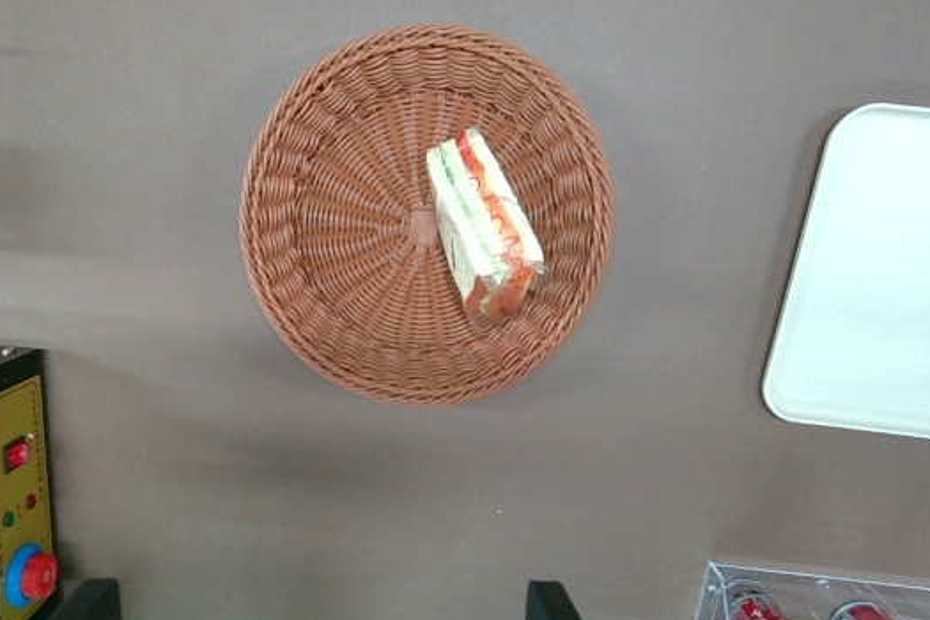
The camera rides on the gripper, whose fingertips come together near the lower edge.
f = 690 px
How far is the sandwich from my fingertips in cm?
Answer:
37.0 centimeters
